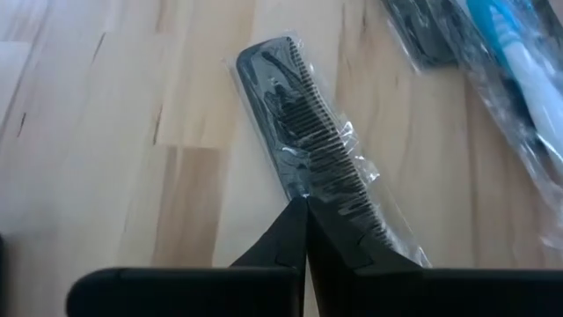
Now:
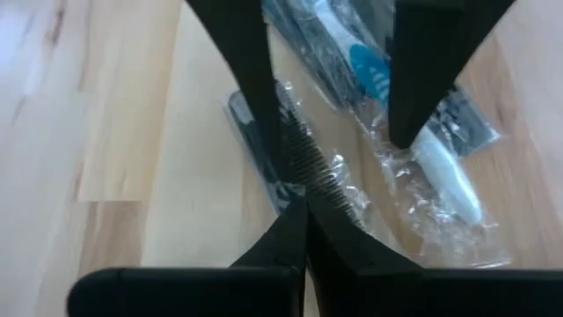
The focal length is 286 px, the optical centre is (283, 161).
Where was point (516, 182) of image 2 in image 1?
out of view
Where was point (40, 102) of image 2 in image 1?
[119, 41]
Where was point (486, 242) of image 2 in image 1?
out of view
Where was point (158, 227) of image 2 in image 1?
[239, 178]
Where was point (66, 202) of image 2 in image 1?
[146, 144]
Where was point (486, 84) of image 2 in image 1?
out of view
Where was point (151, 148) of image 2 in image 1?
[232, 95]
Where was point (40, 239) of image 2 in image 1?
[123, 178]
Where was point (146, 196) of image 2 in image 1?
[226, 145]
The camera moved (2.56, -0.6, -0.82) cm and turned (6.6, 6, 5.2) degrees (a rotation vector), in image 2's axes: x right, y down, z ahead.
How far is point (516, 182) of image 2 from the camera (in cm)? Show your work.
Same point in image 1: out of view, so can't triangulate
Depth by eye ≈ 12.1 cm
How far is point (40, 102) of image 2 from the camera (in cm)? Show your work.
Same point in image 1: (119, 41)
Lens distortion: small
Without the rotation = (119, 41) rotated by (-6.6, -6, -5.2) degrees = (75, 88)
Shift in x = 75 - 40 = 35 px
Pixels from centre = 75 - 283 = -208 px
Depth = (focal length * move right - pixels from centre * move ahead) / shift = (286 * 2.56 - (-208) * (-0.82)) / 35 = (732.16 - 170.56) / 35 = 561.6 / 35 = 16.0 cm
